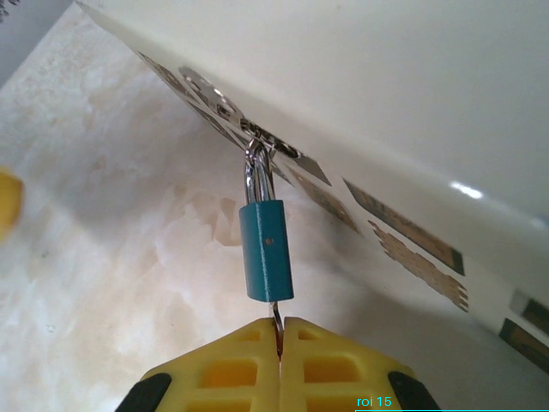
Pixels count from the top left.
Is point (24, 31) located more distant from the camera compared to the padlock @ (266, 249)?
Yes

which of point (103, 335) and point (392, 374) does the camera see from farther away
Point (103, 335), it's more distant.

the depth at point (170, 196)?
0.182 metres, roughly.

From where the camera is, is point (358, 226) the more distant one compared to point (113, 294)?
No

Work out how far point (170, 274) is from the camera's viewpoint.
Somewhere near 0.157 metres.

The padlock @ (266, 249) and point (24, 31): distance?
0.643 metres

